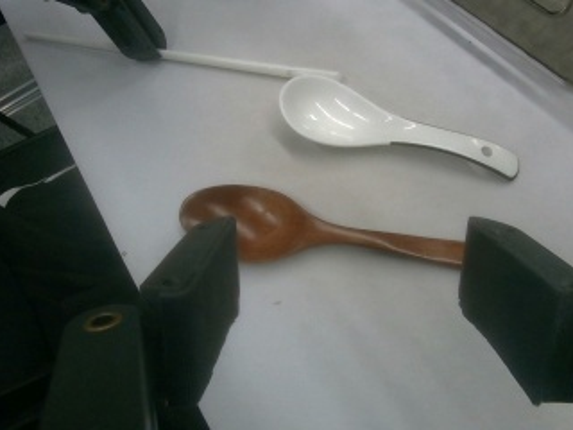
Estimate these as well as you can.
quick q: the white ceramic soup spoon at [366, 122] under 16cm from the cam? nope
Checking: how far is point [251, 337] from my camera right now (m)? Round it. 0.19m
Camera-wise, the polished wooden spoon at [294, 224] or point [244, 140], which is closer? the polished wooden spoon at [294, 224]
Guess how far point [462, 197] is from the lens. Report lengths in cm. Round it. 20cm
